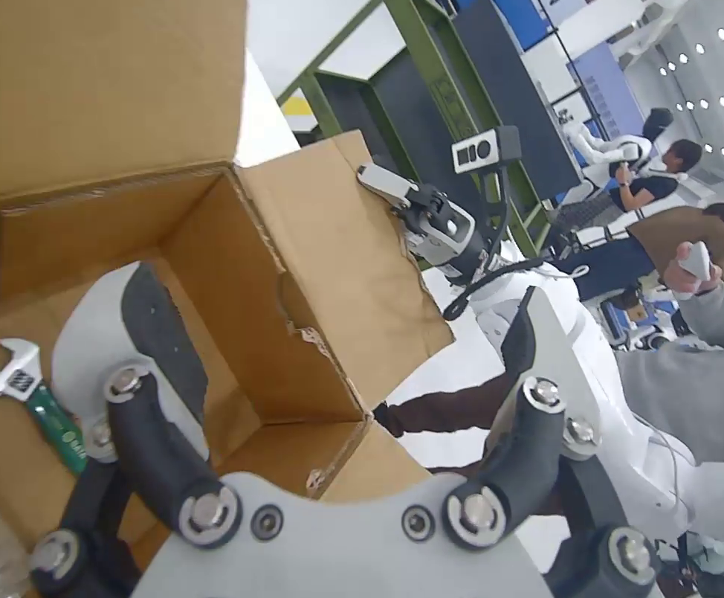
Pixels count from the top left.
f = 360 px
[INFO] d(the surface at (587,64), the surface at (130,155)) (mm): 5986
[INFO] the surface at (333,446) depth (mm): 284
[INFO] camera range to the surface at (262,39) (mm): 1594
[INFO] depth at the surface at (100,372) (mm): 70
